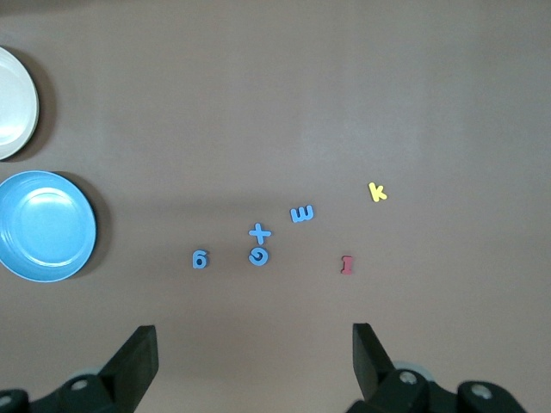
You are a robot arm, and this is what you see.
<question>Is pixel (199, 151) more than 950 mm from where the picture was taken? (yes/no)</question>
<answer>no</answer>
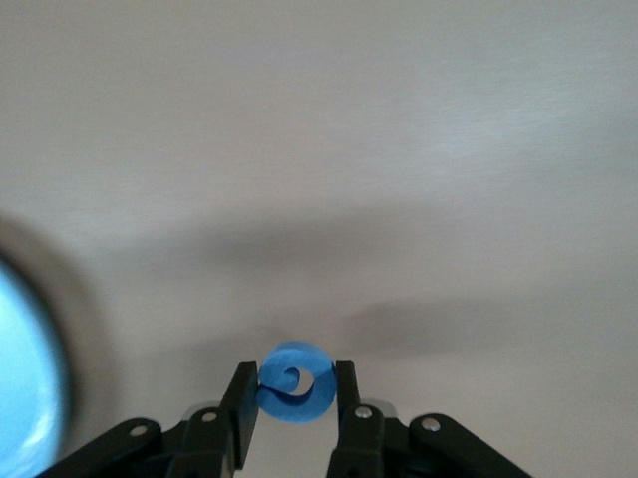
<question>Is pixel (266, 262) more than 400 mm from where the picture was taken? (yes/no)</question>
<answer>no</answer>
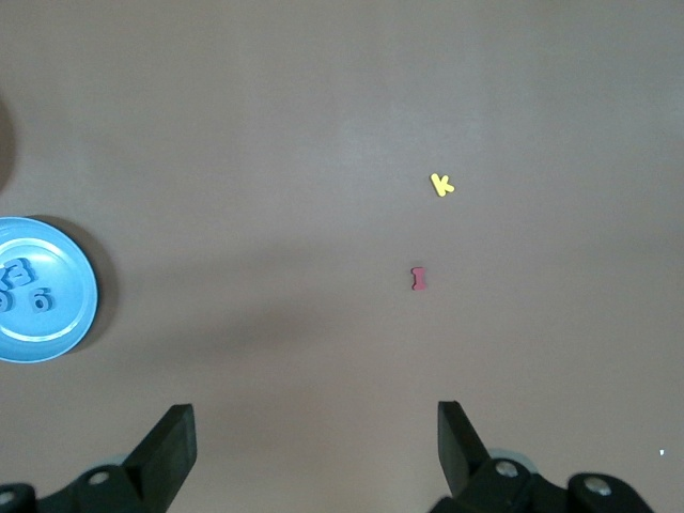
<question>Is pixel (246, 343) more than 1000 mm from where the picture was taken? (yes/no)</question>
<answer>no</answer>
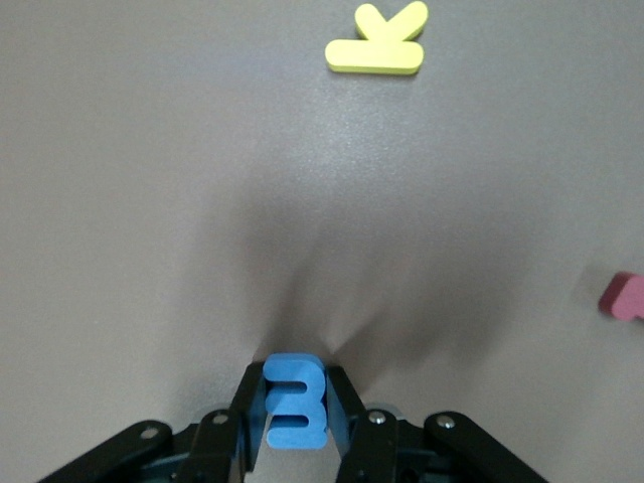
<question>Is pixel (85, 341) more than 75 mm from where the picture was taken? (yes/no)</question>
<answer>yes</answer>
